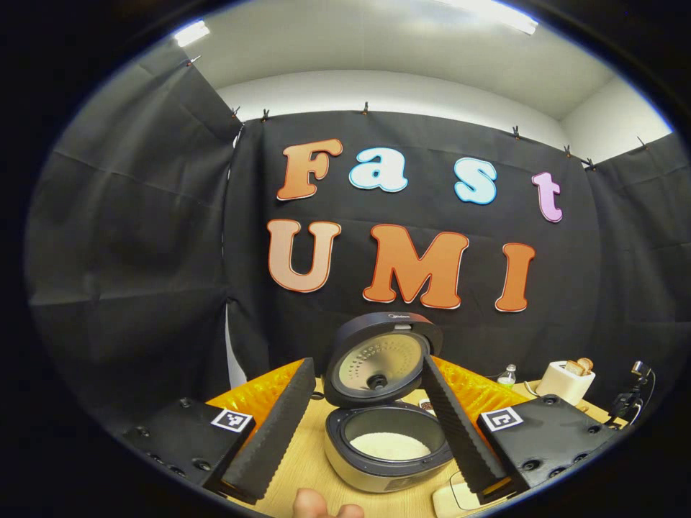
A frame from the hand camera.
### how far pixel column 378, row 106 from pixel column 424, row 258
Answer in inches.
34.3 inches

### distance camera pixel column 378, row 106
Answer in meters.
0.895 meters

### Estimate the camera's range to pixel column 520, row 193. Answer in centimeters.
70.7 centimeters

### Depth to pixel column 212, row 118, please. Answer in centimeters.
72.8 centimeters

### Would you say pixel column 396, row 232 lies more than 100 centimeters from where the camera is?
nope

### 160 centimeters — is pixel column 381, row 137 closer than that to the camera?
yep

